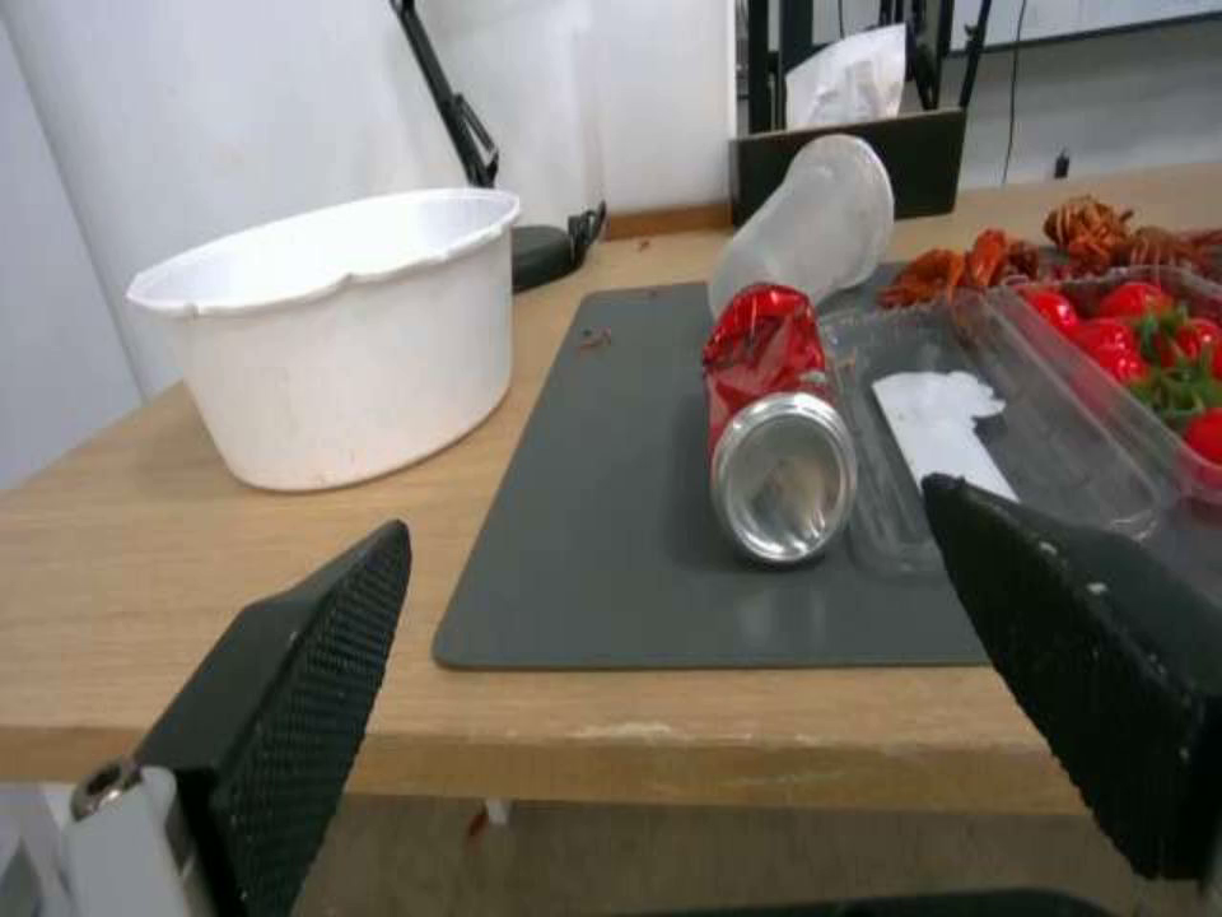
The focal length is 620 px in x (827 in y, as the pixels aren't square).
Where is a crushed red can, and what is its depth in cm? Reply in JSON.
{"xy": [779, 420], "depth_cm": 22.9}
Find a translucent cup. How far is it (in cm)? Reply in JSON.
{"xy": [803, 219], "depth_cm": 43.7}
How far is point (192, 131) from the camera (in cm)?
82.3
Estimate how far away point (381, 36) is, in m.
0.76
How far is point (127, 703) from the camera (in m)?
0.25
